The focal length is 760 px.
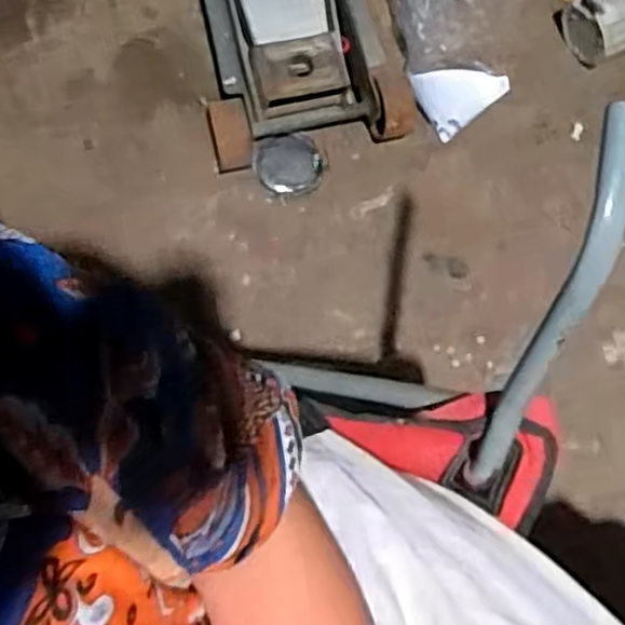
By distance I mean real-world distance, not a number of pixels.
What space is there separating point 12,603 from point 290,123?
2.695ft

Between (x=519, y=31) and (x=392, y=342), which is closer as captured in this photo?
(x=392, y=342)

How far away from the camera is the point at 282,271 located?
97.4 cm

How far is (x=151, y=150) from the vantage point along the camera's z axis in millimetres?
981

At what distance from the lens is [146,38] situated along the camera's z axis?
3.294 ft

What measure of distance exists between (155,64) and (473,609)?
2.610ft

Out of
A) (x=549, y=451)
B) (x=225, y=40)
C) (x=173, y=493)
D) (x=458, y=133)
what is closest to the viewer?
(x=173, y=493)

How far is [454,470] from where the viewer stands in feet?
1.916

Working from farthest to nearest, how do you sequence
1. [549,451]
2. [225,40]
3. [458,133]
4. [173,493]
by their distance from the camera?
[458,133] → [225,40] → [549,451] → [173,493]

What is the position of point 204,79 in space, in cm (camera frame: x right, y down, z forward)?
(-14.8, -32.0, 100.2)

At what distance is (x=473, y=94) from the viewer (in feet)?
3.271

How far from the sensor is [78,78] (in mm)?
977

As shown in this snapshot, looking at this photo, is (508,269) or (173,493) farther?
(508,269)

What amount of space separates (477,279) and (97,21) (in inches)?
24.72

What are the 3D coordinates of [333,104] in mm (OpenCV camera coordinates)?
(27, -279, 989)

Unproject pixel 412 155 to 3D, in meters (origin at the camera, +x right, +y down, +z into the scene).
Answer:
(0.136, -0.214, 1.019)

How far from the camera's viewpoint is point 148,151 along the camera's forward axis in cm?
97.9

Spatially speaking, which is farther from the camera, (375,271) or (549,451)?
(375,271)

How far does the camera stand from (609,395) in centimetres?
99.9

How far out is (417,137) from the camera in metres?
1.023

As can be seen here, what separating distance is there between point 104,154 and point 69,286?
2.576 ft

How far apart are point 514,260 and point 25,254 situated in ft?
2.845

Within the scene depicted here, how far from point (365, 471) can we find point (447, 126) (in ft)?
2.047
